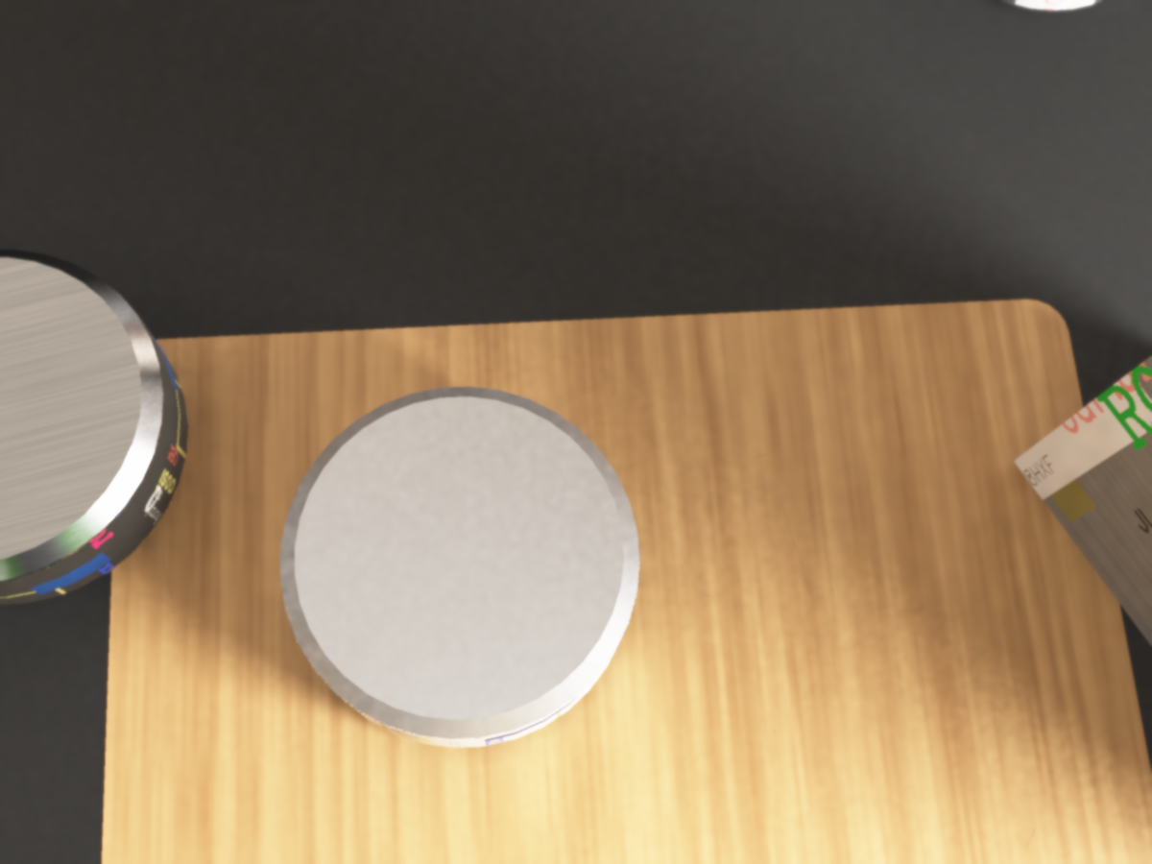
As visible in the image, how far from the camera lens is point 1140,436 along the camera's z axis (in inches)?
11.94

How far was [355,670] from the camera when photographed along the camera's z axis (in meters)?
0.304

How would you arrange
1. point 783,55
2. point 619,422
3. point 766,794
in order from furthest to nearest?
point 783,55, point 619,422, point 766,794

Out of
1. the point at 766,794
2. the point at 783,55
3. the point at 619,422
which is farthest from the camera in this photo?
the point at 783,55

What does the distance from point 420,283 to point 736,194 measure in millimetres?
94

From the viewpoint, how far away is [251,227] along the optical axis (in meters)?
0.374

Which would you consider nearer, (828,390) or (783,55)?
(828,390)

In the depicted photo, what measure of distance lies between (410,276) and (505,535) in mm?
93

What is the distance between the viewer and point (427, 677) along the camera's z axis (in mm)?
305

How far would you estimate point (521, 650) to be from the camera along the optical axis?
1.008 feet

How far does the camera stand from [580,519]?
0.317 m

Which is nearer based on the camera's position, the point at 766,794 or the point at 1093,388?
the point at 766,794

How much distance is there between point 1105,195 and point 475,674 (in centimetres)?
23.1

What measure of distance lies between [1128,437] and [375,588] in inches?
6.97

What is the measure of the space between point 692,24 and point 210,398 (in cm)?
17.9

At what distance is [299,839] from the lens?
1.070ft

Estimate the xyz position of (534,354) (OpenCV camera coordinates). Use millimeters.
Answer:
(-11, -21, 366)

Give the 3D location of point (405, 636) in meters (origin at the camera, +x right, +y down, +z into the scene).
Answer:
(-0.039, 0.047, 0.307)

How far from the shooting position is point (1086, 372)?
37.2 centimetres

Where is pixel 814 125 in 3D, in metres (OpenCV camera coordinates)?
(0.070, -0.090, 0.391)

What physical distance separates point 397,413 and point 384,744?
3.28 inches

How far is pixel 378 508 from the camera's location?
0.316m
